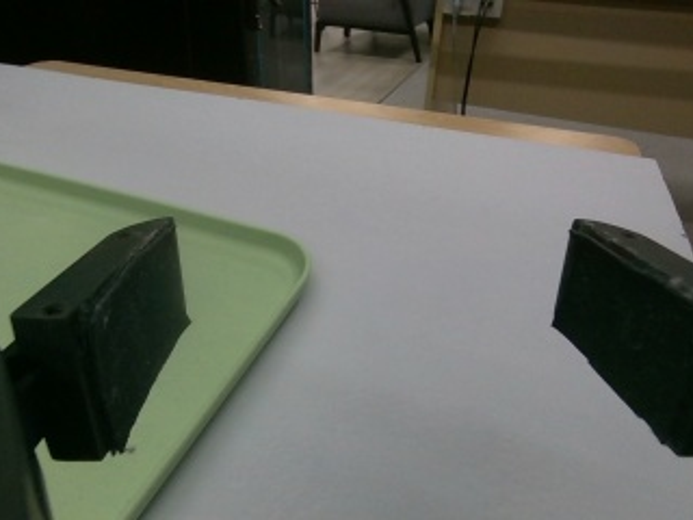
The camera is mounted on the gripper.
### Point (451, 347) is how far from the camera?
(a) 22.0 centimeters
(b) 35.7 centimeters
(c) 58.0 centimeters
(a)

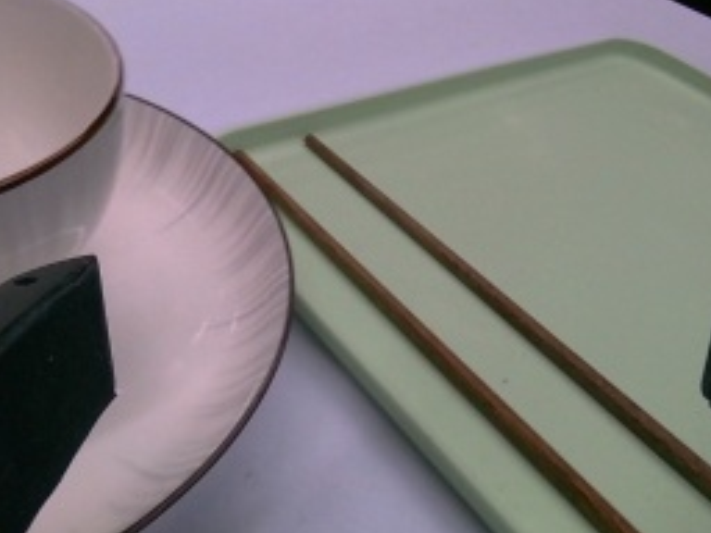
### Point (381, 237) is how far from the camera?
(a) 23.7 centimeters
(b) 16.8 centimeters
(a)

